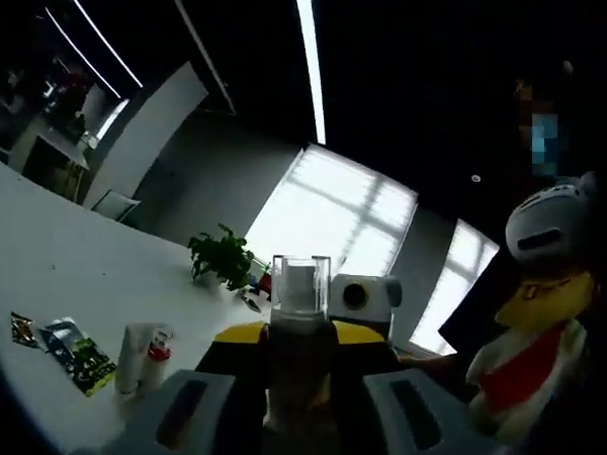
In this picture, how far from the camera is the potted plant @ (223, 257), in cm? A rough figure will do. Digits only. 101
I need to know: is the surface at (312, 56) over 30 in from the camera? yes
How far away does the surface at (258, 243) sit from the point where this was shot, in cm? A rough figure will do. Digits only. 271
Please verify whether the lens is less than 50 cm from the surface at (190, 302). no
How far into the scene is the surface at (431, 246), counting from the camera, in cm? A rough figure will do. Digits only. 245
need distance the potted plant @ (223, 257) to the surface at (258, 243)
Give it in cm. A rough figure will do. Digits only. 170
